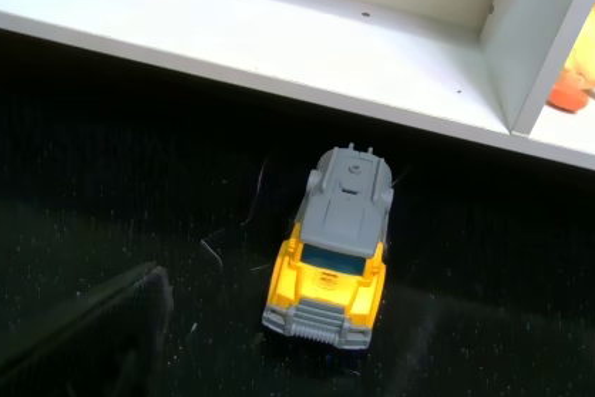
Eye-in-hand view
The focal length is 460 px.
Q1. From end to end, how long is the yellow toy truck at (330, 269)? [centimeters] Roughly is fine. Tell me briefly.
A1. Around 11 centimetres, longest side.

Q2. The yellow toy truck at (330, 269) — how wide is it in reality? [centimeters] Roughly is fine. Answer in a sentence.
A2. I'd put it at 5 centimetres.

